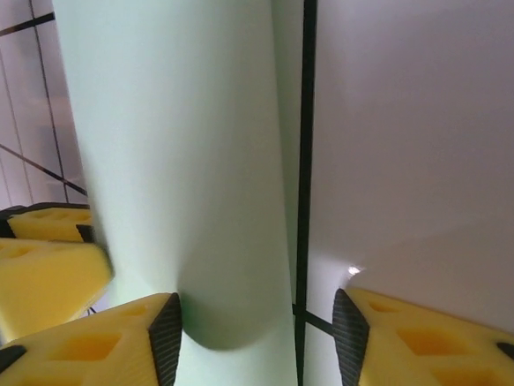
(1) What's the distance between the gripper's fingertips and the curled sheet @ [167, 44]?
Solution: 71mm
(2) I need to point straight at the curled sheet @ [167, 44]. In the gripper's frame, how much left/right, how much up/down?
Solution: left 22mm and up 64mm
